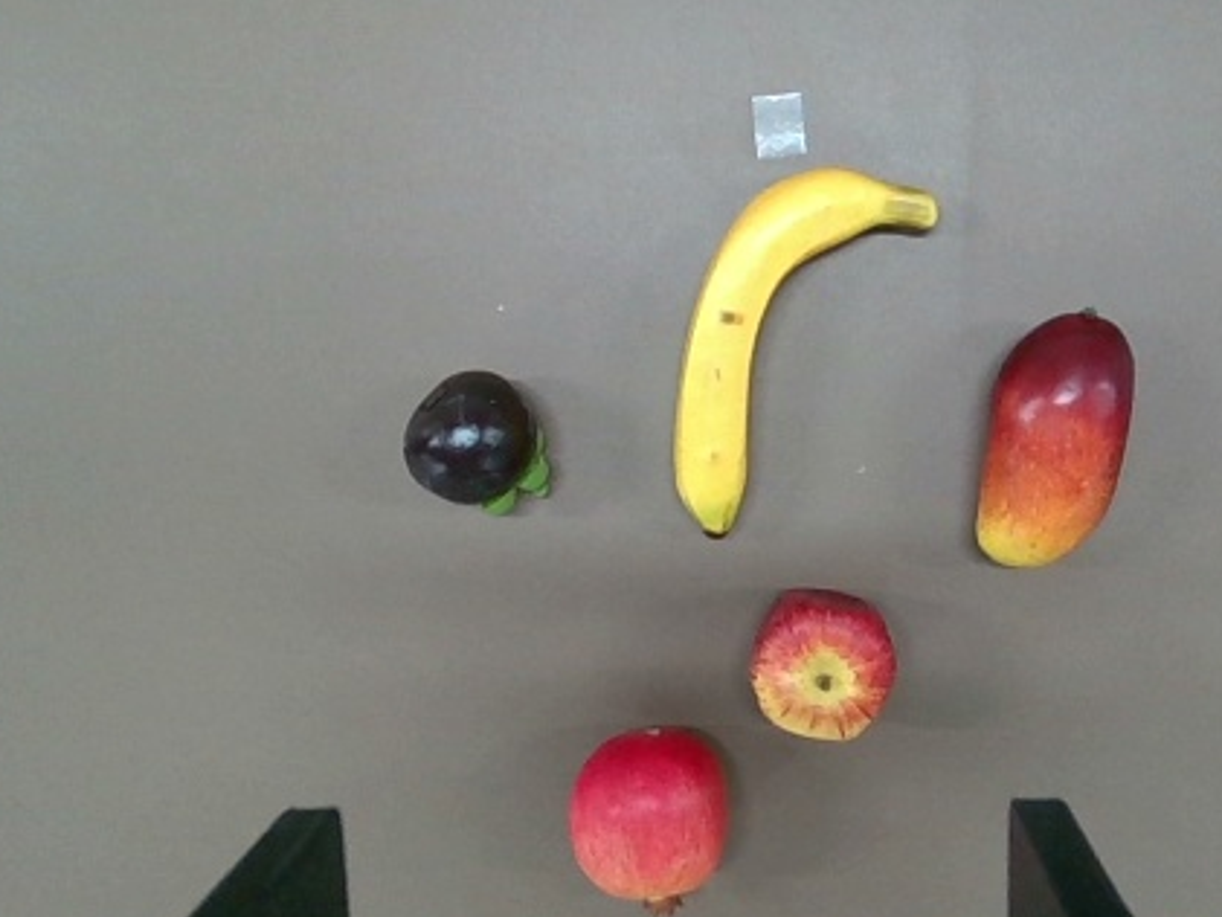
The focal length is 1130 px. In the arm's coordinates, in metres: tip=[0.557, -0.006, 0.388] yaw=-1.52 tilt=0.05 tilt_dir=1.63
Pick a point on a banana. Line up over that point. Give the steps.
Banana: pixel (808, 216)
Spot straight below the gripper: (771, 459)
Error right in the picture ≈ 0.020 m
Error up in the picture ≈ 0.116 m
Picture right, in the arm's axes = (cos(yaw), sin(yaw)) = (cos(-1.52), sin(-1.52)) = (0.051, -0.999)
Picture up, in the arm's axes = (-sin(yaw), cos(yaw)) = (0.999, 0.051)
Move = error right × picture right + error up × picture up = 0.020 × (0.051, -0.999) + 0.116 × (0.999, 0.051) = (0.117, -0.014) m
Goal = tip + move = (0.557, -0.006) + (0.117, -0.014) = (0.674, -0.020) m
Length of the move = √(0.117² + (-0.014)²) = 0.118 m
Lined up before the move (within 0.02 m)? 0.118 ≥ 0.02, so no
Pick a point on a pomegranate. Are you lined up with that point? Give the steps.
Pomegranate: pixel (651, 784)
Spot straight below the gripper: (771, 459)
Error right in the picture ≈ -0.056 m
Error up in the picture ≈ -0.140 m
Picture right, in the arm's axes = (cos(yaw), sin(yaw)) = (cos(-1.52), sin(-1.52)) = (0.051, -0.999)
Picture up, in the arm's axes = (-sin(yaw), cos(yaw)) = (0.999, 0.051)
Move = error right × picture right + error up × picture up = -0.056 × (0.051, -0.999) + (-0.140) × (0.999, 0.051) = (-0.143, 0.049) m
Goal = tip + move = (0.557, -0.006) + (-0.143, 0.049) = (0.414, 0.043) m
Length of the move = √((-0.143)² + 0.049²) = 0.151 m
Lined up (within 0.02 m)? 0.151 ≥ 0.02, so no
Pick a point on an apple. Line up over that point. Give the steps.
Apple: pixel (819, 651)
Spot straight below the gripper: (771, 459)
Error right in the picture ≈ 0.022 m
Error up in the picture ≈ -0.079 m
Picture right, in the arm's axes = (cos(yaw), sin(yaw)) = (cos(-1.52), sin(-1.52)) = (0.051, -0.999)
Picture up, in the arm's axes = (-sin(yaw), cos(yaw)) = (0.999, 0.051)
Move = error right × picture right + error up × picture up = 0.022 × (0.051, -0.999) + (-0.079) × (0.999, 0.051) = (-0.078, -0.026) m
Goal = tip + move = (0.557, -0.006) + (-0.078, -0.026) = (0.479, -0.032) m
Length of the move = √((-0.078)² + (-0.026)²) = 0.082 m
Lined up before the move (within 0.02 m)? 0.082 ≥ 0.02, so no
